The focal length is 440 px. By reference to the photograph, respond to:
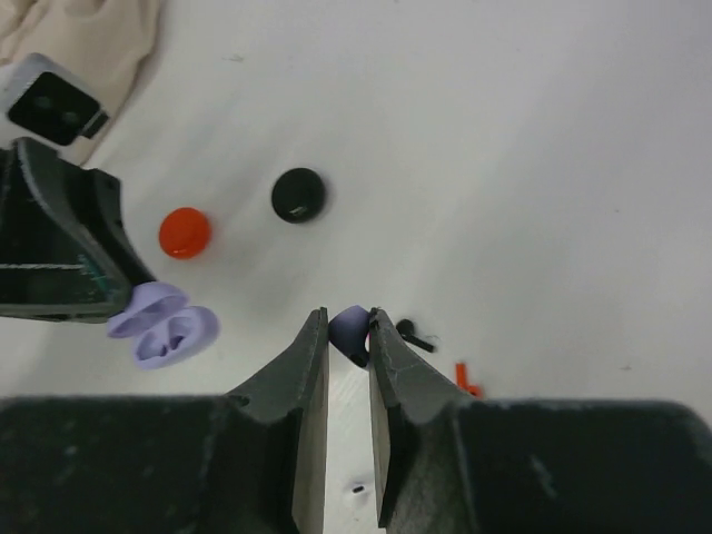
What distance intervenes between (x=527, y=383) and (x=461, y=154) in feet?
0.592

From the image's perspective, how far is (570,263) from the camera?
301mm

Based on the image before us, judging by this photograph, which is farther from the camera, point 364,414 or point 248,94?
point 248,94

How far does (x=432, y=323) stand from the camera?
0.318 metres

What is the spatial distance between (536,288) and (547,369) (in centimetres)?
5.6

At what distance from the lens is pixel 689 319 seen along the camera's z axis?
270 mm

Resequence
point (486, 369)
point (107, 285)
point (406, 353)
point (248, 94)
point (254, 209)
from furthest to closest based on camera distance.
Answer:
1. point (248, 94)
2. point (254, 209)
3. point (486, 369)
4. point (107, 285)
5. point (406, 353)

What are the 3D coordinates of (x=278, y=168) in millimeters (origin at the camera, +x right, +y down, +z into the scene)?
(-71, -91, 397)

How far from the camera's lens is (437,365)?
30.9 centimetres

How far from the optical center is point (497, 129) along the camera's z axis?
0.343 metres

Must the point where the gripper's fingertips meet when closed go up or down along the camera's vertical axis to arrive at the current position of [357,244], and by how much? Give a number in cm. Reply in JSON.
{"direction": "up", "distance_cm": 3.6}

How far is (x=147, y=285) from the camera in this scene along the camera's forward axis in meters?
0.218

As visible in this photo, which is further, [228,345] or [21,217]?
[228,345]

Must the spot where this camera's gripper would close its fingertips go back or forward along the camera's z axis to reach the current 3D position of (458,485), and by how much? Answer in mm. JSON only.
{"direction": "back", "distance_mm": 111}

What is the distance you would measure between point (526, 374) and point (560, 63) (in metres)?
0.244

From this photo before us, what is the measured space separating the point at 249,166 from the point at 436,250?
0.644 feet

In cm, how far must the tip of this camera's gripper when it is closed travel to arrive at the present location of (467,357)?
18.0

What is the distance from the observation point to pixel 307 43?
42.8 cm

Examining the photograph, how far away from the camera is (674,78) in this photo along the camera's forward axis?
0.312 m

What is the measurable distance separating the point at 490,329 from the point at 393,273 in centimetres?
8.3

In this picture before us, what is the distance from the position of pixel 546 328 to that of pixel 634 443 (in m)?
0.284

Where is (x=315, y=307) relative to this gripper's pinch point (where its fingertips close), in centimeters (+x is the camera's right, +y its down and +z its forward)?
(-3.1, 1.5, 19.9)

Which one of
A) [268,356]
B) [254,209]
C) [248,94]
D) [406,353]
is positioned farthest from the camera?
[248,94]

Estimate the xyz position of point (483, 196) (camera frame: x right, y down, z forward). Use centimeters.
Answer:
(9.8, -5.5, 33.2)

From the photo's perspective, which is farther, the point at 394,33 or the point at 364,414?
the point at 394,33

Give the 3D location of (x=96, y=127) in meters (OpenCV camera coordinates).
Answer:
(-0.179, -0.097, 0.296)

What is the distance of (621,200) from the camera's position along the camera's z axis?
30.1 cm
